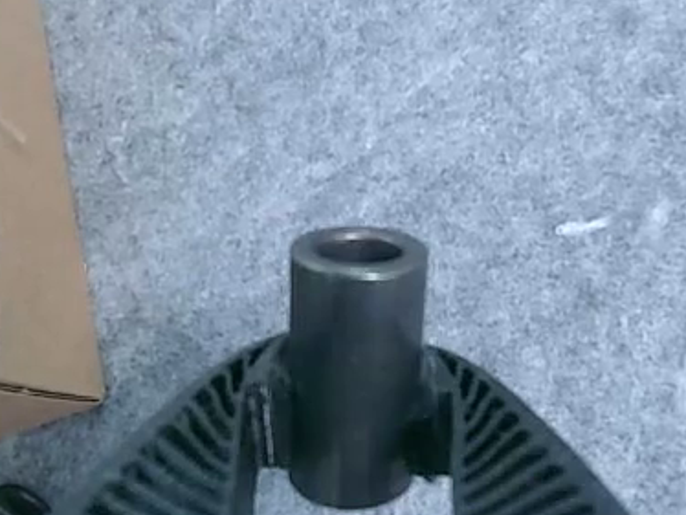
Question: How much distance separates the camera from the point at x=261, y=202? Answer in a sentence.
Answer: Measured from the camera, the point at x=261, y=202 is 0.233 meters away.

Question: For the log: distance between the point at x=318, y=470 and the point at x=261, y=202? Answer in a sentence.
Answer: A straight line from the point at x=318, y=470 to the point at x=261, y=202 would be 0.124 meters long.

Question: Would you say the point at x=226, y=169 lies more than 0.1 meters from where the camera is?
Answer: yes

